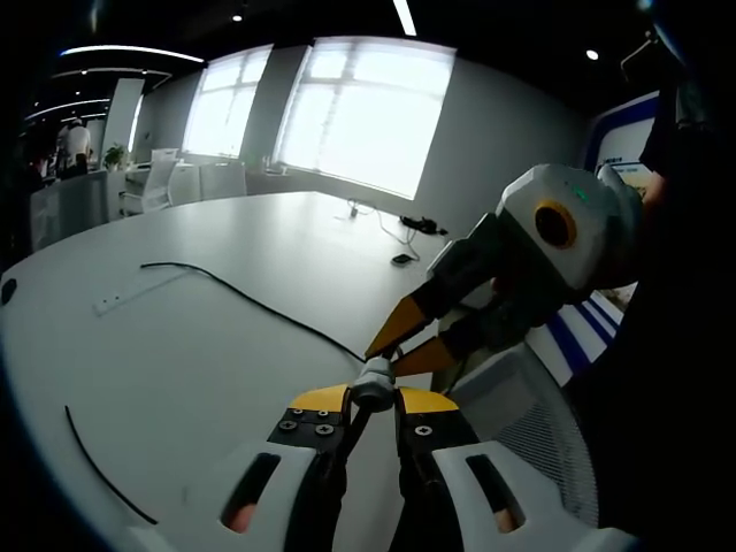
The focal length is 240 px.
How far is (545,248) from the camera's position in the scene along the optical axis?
11.9cm

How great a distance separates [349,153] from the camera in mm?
2324

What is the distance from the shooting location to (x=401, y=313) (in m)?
0.152

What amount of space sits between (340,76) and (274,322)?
2870 millimetres

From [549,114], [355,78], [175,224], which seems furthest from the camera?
[355,78]

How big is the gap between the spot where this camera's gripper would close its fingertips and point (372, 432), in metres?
0.217

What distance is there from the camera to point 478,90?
63.04 inches

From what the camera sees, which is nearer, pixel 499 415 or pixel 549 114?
pixel 499 415

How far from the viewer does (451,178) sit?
200.5 cm

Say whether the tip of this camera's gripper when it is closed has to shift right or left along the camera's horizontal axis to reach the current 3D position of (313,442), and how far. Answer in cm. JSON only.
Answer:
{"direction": "left", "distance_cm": 2.3}

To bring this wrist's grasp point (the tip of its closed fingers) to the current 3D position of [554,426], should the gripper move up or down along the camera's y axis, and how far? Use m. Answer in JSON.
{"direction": "down", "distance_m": 0.100}

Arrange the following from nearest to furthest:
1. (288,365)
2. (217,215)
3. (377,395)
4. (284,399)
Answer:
(377,395) → (284,399) → (288,365) → (217,215)

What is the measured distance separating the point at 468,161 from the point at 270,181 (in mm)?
1985

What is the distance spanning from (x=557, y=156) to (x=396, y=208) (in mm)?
1708

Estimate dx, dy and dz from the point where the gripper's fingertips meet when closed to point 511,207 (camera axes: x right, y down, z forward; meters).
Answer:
(0.083, -0.103, 0.015)

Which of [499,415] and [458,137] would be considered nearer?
[499,415]

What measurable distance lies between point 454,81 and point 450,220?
4.685ft

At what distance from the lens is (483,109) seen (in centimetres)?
166.2

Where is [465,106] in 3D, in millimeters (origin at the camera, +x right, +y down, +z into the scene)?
(857, -1593, 1713)

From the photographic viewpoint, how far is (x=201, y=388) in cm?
24.3

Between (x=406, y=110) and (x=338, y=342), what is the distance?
2.392 meters

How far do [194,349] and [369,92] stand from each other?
8.885ft

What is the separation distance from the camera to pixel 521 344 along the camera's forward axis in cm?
27.9

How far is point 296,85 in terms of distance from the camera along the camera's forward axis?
7.221ft

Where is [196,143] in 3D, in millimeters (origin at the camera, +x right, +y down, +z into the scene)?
(-3090, -2371, 2914)

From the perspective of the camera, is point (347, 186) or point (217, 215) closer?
point (217, 215)

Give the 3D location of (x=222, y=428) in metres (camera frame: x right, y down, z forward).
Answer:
(-0.180, 0.180, 0.208)
